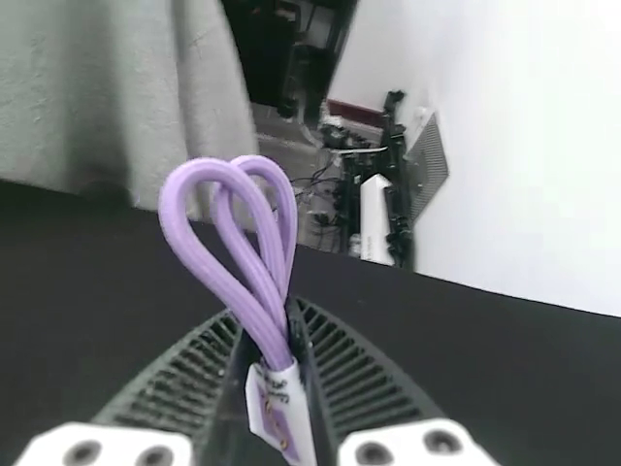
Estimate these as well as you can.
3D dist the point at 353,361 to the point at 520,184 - 86.9 cm
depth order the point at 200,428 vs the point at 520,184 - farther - the point at 520,184
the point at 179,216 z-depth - 10.3 cm
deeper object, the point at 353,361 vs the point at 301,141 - the point at 301,141
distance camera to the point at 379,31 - 162.7 cm
